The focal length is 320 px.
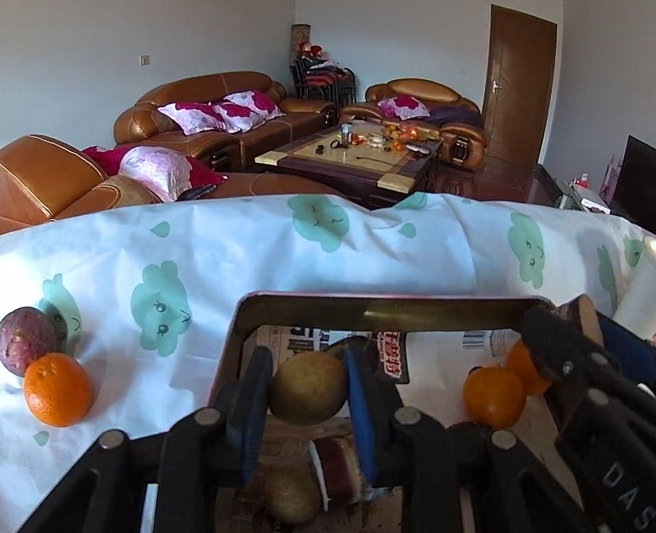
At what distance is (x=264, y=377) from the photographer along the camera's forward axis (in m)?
0.10

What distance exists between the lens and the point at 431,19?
9.846ft

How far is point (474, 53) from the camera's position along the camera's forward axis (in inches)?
121.10

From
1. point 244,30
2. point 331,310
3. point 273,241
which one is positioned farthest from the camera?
point 244,30

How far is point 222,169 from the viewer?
195.6 centimetres

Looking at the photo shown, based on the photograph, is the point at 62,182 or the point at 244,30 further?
the point at 244,30

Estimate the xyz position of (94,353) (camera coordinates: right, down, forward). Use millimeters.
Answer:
(-161, 60, 174)

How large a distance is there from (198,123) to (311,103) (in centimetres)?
166.3

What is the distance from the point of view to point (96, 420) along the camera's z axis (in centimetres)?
13.7

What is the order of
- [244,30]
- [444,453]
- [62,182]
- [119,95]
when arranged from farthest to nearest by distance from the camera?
[244,30] → [119,95] → [62,182] → [444,453]

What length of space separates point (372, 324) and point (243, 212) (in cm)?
11.2

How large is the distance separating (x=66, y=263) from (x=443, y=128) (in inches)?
129.67

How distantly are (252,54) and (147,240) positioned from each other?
3.85 m

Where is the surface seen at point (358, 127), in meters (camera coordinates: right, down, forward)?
(0.230, -0.982, 2.128)

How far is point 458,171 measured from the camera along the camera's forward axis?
3019 mm

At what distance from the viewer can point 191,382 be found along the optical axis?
16.4 centimetres

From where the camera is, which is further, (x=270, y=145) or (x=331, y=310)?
(x=270, y=145)

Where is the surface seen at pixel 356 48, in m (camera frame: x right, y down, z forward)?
(0.422, -2.876, 3.530)

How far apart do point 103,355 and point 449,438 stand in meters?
0.21

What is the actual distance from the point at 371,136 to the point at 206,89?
161.1 centimetres

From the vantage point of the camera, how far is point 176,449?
0.195ft

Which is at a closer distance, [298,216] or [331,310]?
[331,310]

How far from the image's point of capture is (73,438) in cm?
12.4
